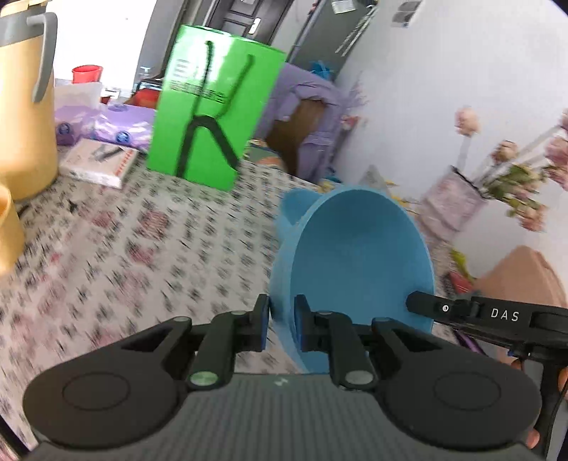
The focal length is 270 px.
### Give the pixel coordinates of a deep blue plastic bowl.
(x=359, y=262)

